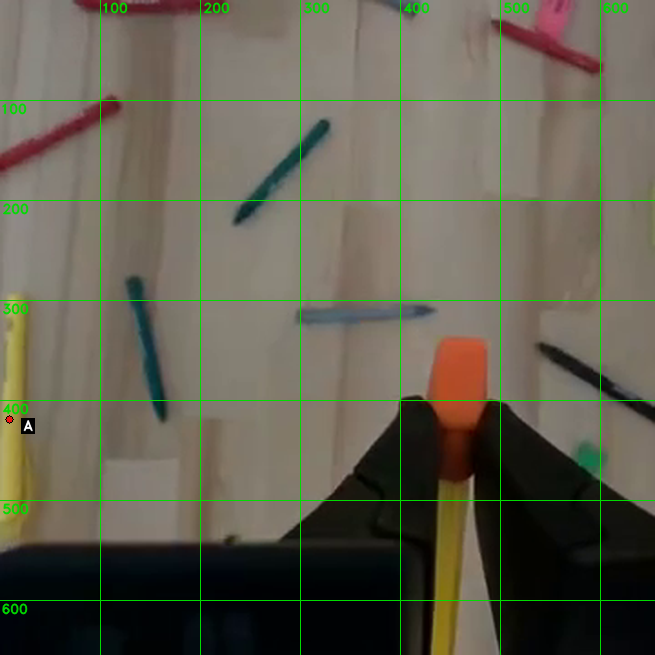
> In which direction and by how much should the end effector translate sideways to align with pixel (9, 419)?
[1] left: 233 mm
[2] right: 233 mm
[1]
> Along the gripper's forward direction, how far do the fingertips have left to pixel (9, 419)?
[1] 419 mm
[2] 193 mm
[2]
